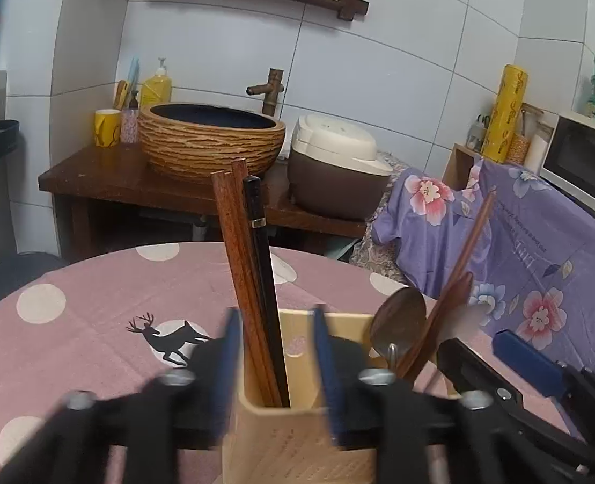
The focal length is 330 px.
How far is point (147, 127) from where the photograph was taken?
26.06 inches

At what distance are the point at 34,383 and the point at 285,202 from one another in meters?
0.623

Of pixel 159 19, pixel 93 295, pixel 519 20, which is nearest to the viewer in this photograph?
pixel 93 295

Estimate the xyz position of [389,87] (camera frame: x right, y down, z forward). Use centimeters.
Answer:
(33.3, -54.1, 104.7)

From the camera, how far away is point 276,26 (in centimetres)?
90.0

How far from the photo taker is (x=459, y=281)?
0.655 feet

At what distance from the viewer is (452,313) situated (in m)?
0.198

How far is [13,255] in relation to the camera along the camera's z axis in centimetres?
71.9

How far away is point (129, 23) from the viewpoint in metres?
0.814

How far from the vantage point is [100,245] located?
0.773 m

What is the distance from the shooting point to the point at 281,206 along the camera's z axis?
2.385 feet

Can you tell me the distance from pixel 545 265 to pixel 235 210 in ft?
2.851

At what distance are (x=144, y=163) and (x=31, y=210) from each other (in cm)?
36.5

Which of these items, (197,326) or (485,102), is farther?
(485,102)

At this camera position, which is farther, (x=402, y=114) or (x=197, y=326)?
(x=402, y=114)

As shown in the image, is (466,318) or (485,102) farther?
(485,102)

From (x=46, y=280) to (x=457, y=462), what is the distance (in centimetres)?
46.4

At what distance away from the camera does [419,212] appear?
2.445 ft

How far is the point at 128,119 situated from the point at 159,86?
0.485ft

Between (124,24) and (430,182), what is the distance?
42.29 inches

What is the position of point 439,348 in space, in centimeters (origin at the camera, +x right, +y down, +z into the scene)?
(7.1, 5.3, 14.8)

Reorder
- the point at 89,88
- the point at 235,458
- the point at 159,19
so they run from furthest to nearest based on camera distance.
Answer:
the point at 159,19, the point at 89,88, the point at 235,458

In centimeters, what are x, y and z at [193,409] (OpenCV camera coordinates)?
(-2.4, 4.0, 6.8)
